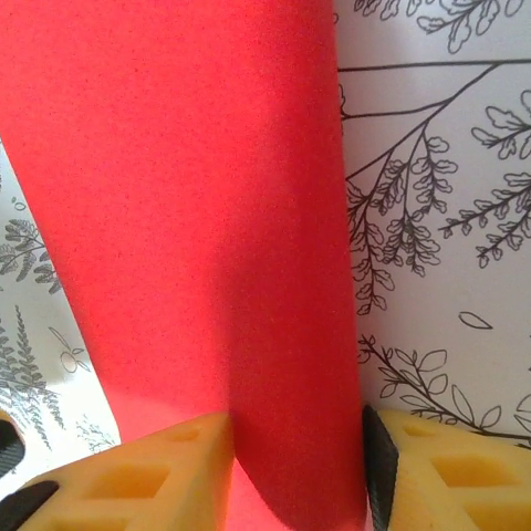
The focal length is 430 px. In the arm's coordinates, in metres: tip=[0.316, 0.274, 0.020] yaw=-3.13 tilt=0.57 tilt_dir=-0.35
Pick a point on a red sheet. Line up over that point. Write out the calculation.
Red sheet: pixel (168, 129)
Going straight down, the gripper lands at: (301, 429)
Error right in the picture ~ -0.027 m
Error up in the picture ~ 0.062 m
Picture right, in the arm's axes = (cos(yaw), sin(yaw)) = (cos(-3.13), sin(-3.13)) = (-1.000, -0.012)
Picture up, in the arm's axes = (-sin(yaw), cos(yaw)) = (0.012, -1.000)
Move = error right * picture right + error up * picture up = -0.027 * (-1.000, -0.012) + 0.062 * (0.012, -1.000) = (0.028, -0.062) m
Goal = tip + move = (0.316, 0.274) + (0.028, -0.062) = (0.344, 0.212) m
Distance to move = sqrt(0.028**2 + (-0.062)**2) = 0.068 m
Lined up before moving (within 0.02 m)? 0.068 >= 0.02, so no
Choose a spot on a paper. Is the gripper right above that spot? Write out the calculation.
Paper: pixel (493, 113)
Going straight down, the gripper lands at: (301, 429)
Error right in the picture ~ 0.032 m
Error up in the picture ~ 0.063 m
Picture right, in the arm's axes = (cos(yaw), sin(yaw)) = (cos(-3.13), sin(-3.13)) = (-1.000, -0.012)
Picture up, in the arm's axes = (-sin(yaw), cos(yaw)) = (0.012, -1.000)
Move = error right * picture right + error up * picture up = 0.032 * (-1.000, -0.012) + 0.063 * (0.012, -1.000) = (-0.031, -0.063) m
Goal = tip + move = (0.316, 0.274) + (-0.031, -0.063) = (0.285, 0.211) m
Distance to move = sqrt((-0.031)**2 + (-0.063)**2) = 0.070 m
Lined up (within 0.02 m)? 0.070 >= 0.02, so no
